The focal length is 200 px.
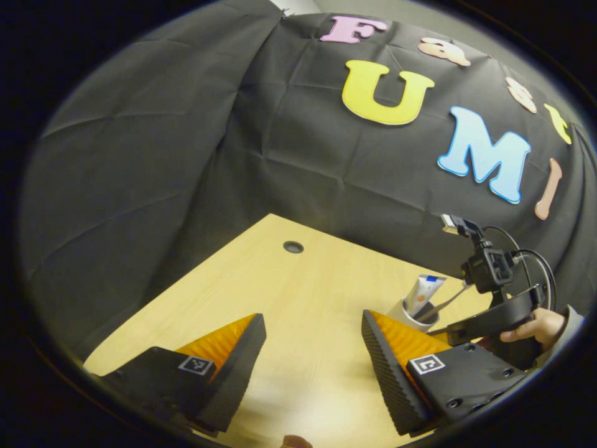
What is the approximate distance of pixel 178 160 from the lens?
0.695 metres

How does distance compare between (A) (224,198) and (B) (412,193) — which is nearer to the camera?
(B) (412,193)

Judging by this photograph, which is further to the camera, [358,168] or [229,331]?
[358,168]

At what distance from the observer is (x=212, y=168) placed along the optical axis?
0.933 m

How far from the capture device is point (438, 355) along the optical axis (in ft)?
0.180

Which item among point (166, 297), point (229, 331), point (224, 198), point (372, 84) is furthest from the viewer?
point (224, 198)

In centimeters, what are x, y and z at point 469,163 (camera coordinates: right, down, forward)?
(64.7, -27.2, 51.7)

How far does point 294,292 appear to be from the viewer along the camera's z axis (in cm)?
42.9

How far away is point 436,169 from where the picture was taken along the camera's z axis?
58.4 centimetres

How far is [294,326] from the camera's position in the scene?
0.340 meters

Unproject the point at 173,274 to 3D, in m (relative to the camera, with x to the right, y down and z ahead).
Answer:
(-0.679, 0.301, 0.891)

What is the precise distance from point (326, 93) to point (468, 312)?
1077 millimetres

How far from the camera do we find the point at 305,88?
0.679 m

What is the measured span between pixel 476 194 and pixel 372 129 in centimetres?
50.0

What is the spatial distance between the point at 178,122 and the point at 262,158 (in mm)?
425

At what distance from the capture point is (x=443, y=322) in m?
0.377

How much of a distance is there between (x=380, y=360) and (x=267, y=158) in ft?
2.818
